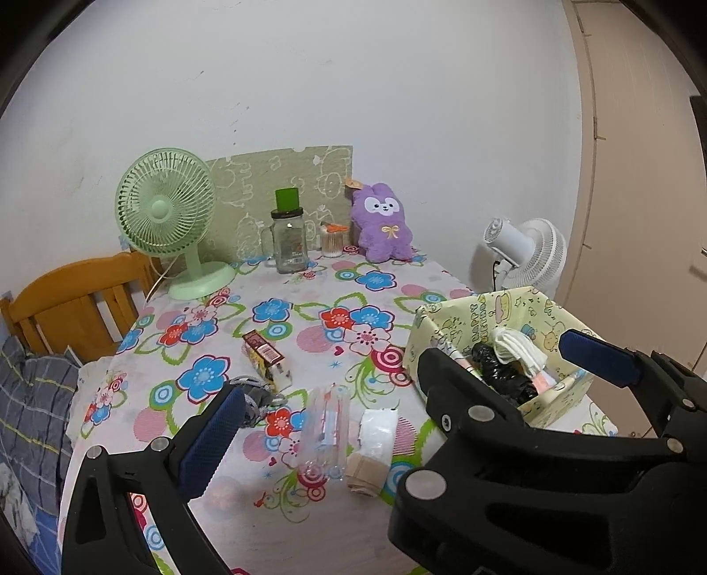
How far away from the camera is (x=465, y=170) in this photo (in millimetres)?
721

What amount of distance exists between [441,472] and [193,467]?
73mm

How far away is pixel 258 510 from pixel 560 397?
0.281 meters

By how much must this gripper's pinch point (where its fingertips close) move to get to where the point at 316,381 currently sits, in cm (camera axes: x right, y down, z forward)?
(-4.8, 5.2, 19.1)

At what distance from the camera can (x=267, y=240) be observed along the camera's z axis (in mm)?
677

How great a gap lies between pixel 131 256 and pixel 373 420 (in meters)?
0.712

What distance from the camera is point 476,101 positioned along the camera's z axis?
60.4 cm

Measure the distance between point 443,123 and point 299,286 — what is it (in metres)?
0.624

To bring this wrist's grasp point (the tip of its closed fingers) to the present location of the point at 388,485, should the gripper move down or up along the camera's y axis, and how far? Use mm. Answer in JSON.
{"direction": "down", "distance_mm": 124}

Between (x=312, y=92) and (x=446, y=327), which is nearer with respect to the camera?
(x=446, y=327)

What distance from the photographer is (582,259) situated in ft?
2.943

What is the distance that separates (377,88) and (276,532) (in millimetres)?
860

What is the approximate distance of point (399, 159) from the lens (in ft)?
2.168

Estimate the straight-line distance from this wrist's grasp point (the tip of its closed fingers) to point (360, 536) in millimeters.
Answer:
153

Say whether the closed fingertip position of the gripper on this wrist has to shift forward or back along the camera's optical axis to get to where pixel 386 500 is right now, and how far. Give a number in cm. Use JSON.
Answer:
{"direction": "forward", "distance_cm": 6.3}

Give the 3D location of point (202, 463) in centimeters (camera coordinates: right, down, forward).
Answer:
(-5.1, 5.1, 6.8)

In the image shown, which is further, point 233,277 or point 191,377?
point 233,277

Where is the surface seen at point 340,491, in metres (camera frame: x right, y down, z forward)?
(-0.014, 0.161, 0.203)

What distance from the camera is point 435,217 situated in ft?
2.558

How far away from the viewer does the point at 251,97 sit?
1.551ft

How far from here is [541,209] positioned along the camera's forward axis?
34.24 inches

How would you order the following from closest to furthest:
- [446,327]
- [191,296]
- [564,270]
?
[446,327]
[191,296]
[564,270]

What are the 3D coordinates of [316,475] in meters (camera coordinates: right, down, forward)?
(-0.037, 0.153, 0.216)

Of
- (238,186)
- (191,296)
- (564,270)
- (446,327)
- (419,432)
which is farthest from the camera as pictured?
(564,270)

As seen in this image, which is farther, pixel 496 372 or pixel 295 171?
pixel 295 171

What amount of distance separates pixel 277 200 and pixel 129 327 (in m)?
0.605

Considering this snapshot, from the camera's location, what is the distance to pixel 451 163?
70.2 centimetres
